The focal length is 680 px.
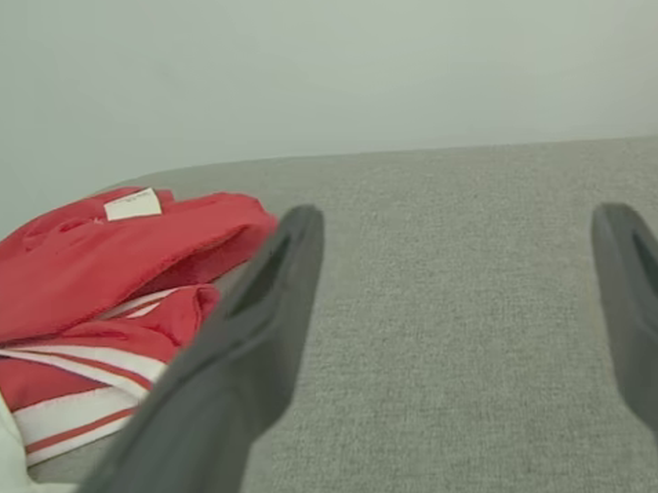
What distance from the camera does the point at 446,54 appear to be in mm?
596

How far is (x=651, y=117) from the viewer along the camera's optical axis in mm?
584

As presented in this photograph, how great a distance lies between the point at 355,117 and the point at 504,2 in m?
0.18

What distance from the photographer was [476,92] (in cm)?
60.8

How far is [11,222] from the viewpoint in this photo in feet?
2.57

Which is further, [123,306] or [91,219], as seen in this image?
[91,219]

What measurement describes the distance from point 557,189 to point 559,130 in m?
0.26

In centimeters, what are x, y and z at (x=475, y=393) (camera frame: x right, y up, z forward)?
(5.7, -5.8, 25.9)

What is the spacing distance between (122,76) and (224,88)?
99 mm

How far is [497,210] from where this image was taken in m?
0.37

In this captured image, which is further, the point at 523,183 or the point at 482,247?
the point at 523,183

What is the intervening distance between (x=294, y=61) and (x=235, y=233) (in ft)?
1.04

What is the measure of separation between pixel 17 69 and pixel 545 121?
1.682 ft

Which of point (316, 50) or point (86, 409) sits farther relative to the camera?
point (316, 50)

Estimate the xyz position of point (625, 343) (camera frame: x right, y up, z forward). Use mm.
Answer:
(42, -14, 90)

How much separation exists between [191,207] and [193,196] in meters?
0.10

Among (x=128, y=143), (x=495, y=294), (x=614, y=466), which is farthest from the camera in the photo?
(x=128, y=143)

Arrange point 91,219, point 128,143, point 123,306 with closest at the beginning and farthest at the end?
point 123,306, point 91,219, point 128,143

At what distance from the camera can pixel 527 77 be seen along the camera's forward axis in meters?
0.59

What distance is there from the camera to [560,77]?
1.915 ft

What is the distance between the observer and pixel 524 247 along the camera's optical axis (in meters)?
0.33

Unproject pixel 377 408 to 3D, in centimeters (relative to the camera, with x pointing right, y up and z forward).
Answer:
(2.0, -6.3, 26.6)

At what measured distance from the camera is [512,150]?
440 millimetres
